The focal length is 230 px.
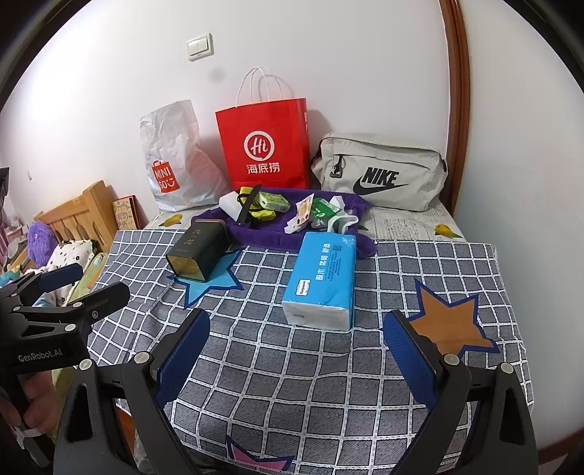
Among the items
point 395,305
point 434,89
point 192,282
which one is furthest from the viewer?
point 434,89

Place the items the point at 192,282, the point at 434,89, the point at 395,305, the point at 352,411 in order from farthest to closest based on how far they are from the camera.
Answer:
the point at 434,89 > the point at 192,282 > the point at 395,305 > the point at 352,411

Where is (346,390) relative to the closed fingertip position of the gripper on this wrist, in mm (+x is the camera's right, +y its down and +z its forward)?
(55, 123, 84)

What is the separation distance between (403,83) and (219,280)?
0.734m

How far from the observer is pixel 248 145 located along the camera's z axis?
21.83 inches

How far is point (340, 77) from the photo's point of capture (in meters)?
0.511

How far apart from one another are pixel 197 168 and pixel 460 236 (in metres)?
0.712

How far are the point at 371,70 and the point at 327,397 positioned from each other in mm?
765

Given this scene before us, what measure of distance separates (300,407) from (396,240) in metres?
0.350

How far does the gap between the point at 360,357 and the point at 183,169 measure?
23.22 inches

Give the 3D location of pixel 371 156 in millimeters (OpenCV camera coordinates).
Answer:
(188, -234, 515)

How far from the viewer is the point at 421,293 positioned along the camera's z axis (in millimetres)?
330

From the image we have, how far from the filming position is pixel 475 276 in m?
0.333

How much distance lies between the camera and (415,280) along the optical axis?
1.153 ft

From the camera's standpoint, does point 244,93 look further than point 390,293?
Yes

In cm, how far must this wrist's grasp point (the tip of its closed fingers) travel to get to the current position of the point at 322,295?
15.7

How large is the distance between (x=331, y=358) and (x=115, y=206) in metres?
1.122

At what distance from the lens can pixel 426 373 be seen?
6.4 cm

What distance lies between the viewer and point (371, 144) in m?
0.514

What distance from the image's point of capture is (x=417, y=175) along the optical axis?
0.497 meters

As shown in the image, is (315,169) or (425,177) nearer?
(425,177)

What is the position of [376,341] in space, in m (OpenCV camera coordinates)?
(0.108, 0.126, 0.271)

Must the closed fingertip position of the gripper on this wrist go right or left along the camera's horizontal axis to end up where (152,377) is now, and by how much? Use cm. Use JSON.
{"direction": "left", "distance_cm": 5.3}

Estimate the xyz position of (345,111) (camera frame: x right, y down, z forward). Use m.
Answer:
(0.146, -0.414, 0.577)

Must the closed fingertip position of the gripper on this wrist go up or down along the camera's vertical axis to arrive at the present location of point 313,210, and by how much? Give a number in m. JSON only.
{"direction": "up", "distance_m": 0.115}

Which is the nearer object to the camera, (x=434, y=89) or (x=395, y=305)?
(x=395, y=305)

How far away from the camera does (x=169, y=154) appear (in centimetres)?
50.0
